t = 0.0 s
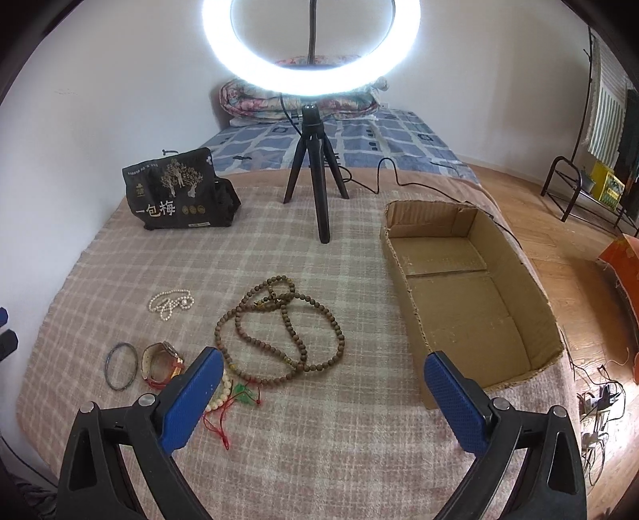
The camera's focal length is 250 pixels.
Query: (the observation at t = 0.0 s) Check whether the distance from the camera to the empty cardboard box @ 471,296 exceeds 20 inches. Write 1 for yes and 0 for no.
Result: 0
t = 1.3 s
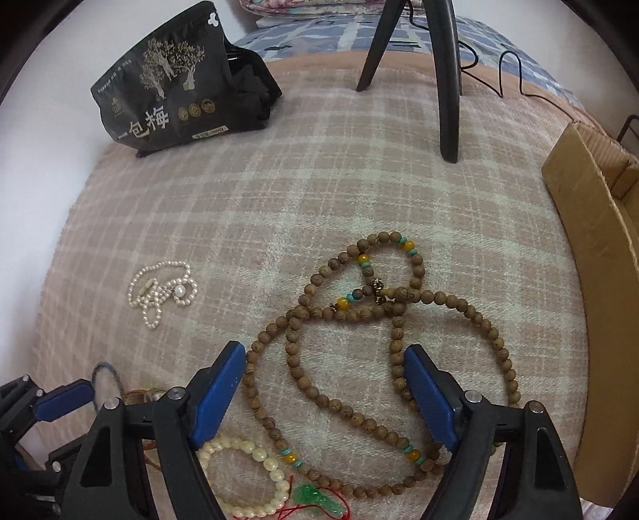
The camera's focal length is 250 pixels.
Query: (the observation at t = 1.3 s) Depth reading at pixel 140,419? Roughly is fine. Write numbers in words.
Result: Two inches.
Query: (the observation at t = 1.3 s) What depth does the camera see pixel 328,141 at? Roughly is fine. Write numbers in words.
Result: Seven inches.
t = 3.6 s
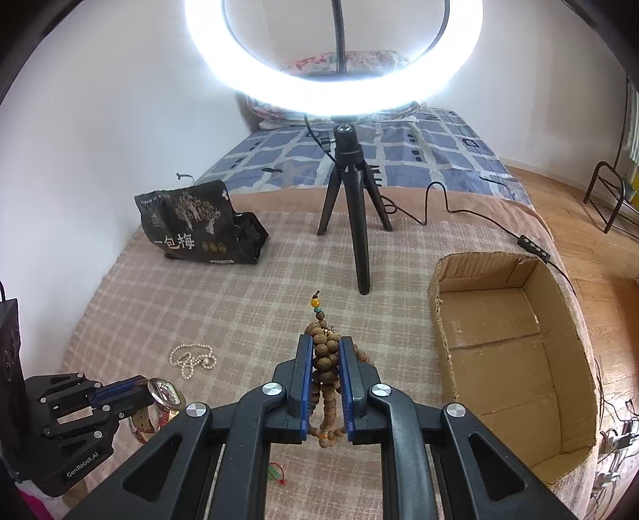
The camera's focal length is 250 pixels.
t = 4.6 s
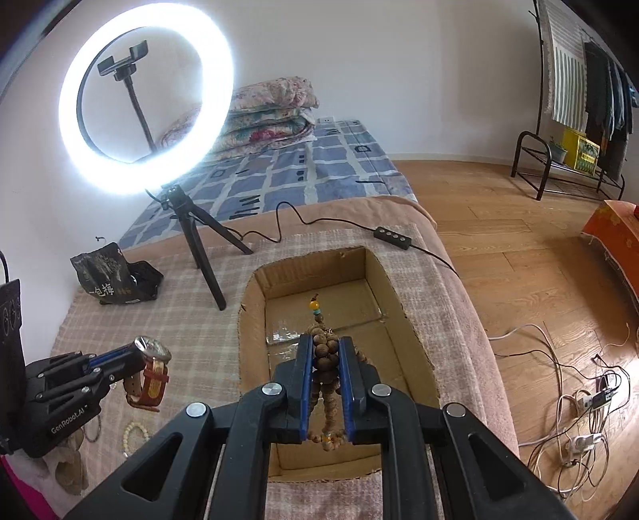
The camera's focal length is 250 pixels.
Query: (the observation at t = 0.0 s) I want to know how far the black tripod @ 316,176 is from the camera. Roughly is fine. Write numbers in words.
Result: Thirteen inches.
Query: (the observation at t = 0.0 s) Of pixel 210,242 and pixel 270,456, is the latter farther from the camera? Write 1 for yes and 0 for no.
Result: 0
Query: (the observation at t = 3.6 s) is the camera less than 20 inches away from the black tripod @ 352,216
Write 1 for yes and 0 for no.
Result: 1
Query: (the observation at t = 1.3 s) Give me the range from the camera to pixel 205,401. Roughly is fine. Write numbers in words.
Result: Three inches.
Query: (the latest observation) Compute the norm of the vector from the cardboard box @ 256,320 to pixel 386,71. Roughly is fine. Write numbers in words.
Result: Sixty-one inches.
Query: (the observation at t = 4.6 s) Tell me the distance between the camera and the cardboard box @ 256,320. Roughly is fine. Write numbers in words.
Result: Twelve inches.
